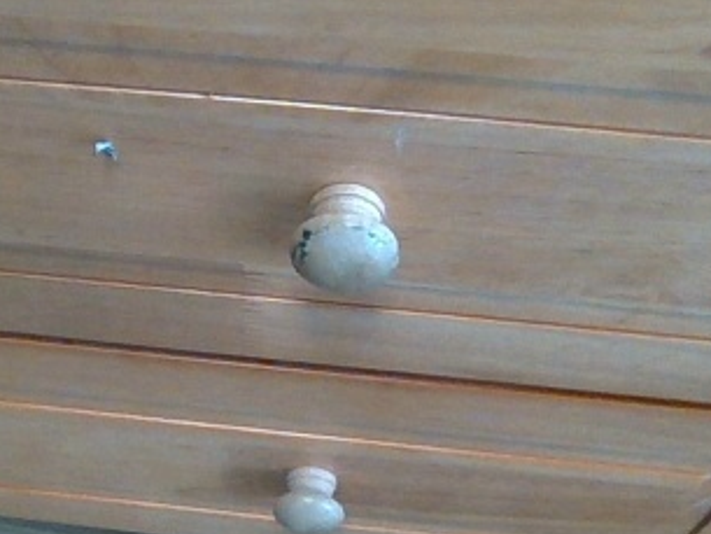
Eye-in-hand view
- How far does the camera sit from the surface at (283, 320)?
- The depth of the surface at (283, 320) is 26.1 cm.
- How far does the camera sit from the surface at (26, 325)?
- The depth of the surface at (26, 325) is 27.1 cm.
- How far does the camera sit from the surface at (255, 530)?
- The depth of the surface at (255, 530) is 38.2 cm.
- How far does the camera sit from the surface at (145, 73)?
- The depth of the surface at (145, 73) is 19.6 cm.
- How far does the camera sit from the surface at (635, 15)?
- The depth of the surface at (635, 15) is 18.1 cm.
- How far does the camera sit from the surface at (604, 367)?
- The depth of the surface at (604, 367) is 27.0 cm.
- Guess how far the surface at (248, 68) is from the lens.
- The surface at (248, 68) is at a depth of 19.4 cm.
- Report the point-to-point distance between the surface at (145, 73) and the surface at (283, 320).
- Taking depth into account, the surface at (145, 73) and the surface at (283, 320) are 9.0 cm apart.
